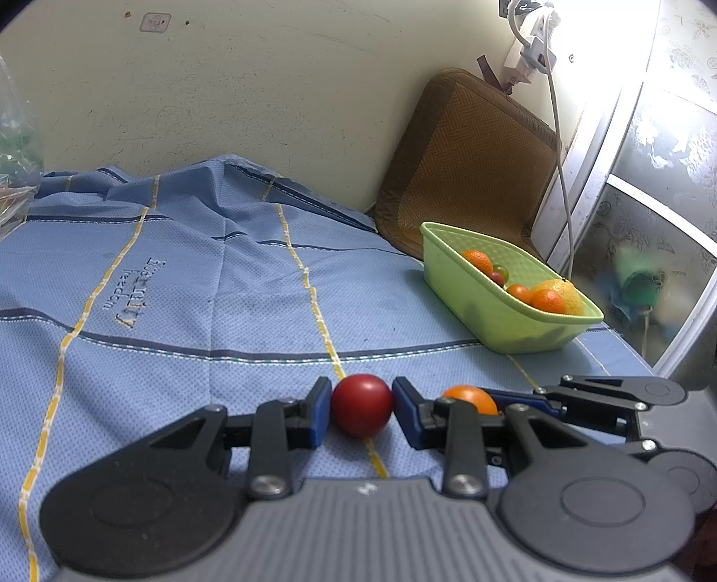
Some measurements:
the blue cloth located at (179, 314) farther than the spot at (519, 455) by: 0.105 m
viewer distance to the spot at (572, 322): 0.240 m
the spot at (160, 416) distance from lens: 0.121 m
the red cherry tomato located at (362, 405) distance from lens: 0.142 m
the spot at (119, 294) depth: 0.171 m
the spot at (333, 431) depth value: 0.151 m
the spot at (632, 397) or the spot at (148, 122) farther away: The spot at (148, 122)
